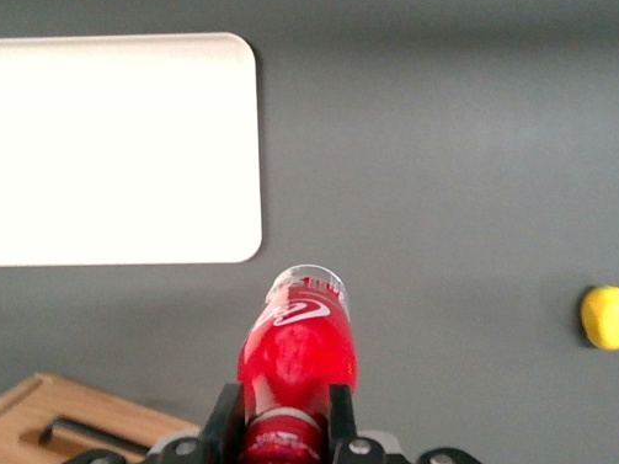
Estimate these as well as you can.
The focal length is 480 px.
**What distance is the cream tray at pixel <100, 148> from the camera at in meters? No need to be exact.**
0.57 m.

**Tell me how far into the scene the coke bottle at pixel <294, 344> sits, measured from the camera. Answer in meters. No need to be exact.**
0.18 m.

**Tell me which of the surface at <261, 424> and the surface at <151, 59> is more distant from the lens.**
The surface at <151, 59>.

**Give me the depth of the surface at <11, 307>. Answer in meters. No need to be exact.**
0.60 m.

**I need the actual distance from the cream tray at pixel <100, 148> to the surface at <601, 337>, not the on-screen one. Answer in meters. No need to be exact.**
0.65 m.

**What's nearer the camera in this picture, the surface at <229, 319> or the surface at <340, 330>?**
The surface at <340, 330>.

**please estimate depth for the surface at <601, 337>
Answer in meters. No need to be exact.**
0.56 m.

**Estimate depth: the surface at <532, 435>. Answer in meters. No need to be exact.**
0.62 m.

